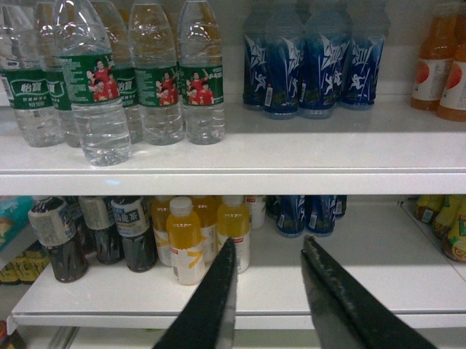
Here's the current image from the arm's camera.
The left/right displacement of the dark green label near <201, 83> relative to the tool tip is 6.5 centimetres left.
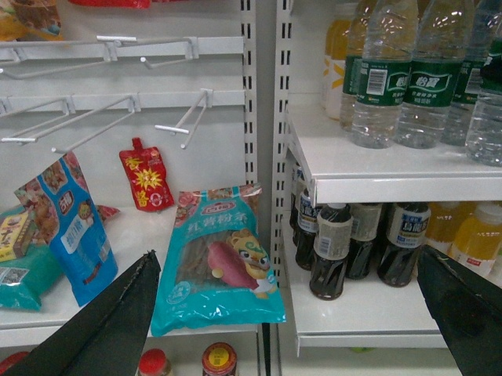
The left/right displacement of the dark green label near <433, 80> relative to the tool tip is 22.2 centimetres right.
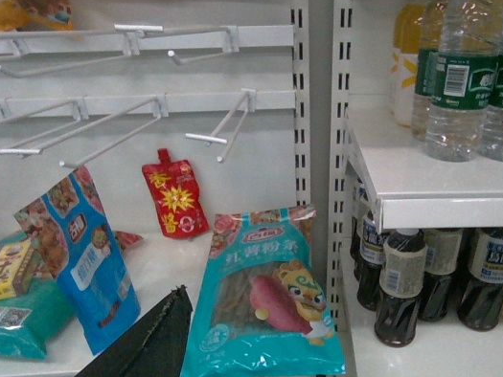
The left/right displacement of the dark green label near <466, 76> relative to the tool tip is 15.8 centimetres right.
